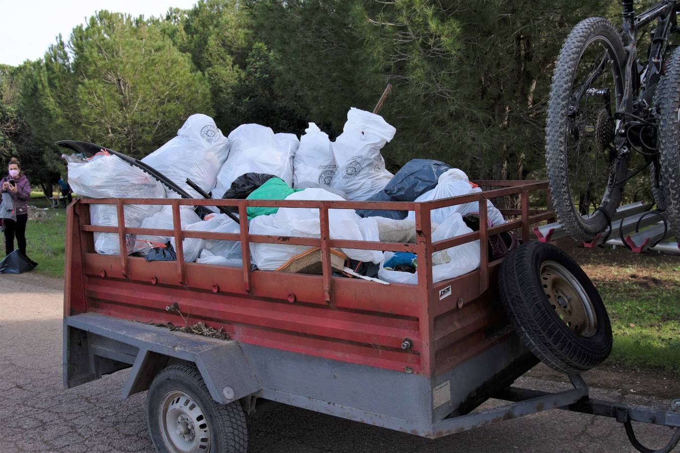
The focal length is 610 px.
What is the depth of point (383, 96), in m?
5.098
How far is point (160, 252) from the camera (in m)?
3.824
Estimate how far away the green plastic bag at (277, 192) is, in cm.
394.3
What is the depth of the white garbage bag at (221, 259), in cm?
359.2
